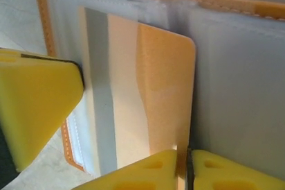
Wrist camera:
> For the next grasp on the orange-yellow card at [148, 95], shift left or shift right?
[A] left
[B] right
A
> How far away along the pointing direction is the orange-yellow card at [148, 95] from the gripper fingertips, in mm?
9 mm
